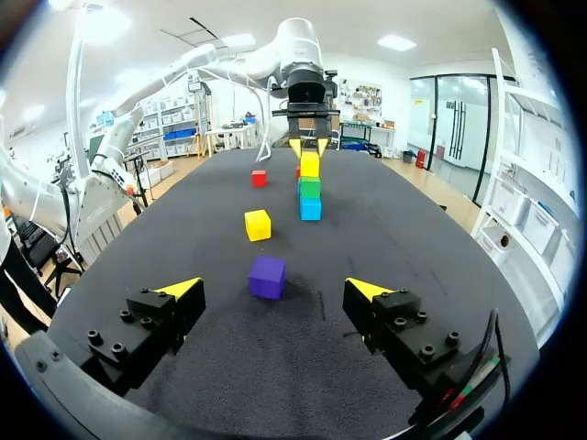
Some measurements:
Distance, the spot at pixel (x=394, y=95) to the purple cube at pixel (x=265, y=277)? No need to be exact. Don't use digits.

five thousand four hundred sixty-three millimetres

Distance, the spot at pixel (x=421, y=148) to the spot at pixel (x=244, y=161)? No need to be exact. Don't use digits.

four thousand nine hundred seventy-five millimetres

Distance, the spot at pixel (x=380, y=71) to the spot at pixel (x=382, y=225)? No need to be exact. Don't use digits.

five thousand two hundred forty millimetres

Distance, the spot at pixel (x=288, y=113) to the spot at pixel (x=232, y=347)? No need to be exact. Don't use digits.

three hundred eighty millimetres

From this vantage point, how far off is the spot at pixel (x=394, y=95)? No need to be exact. Don't use digits.

three thousand six hundred twenty-three millimetres

How far from the camera would you say the spot at pixel (x=421, y=148) is? No need to be exact. Don't use digits.

three thousand six hundred ninety-five millimetres

For this image, is the camera closer to the purple cube at pixel (x=265, y=277) or not, when compared with the spot at pixel (x=288, y=113)? (yes/no)

yes

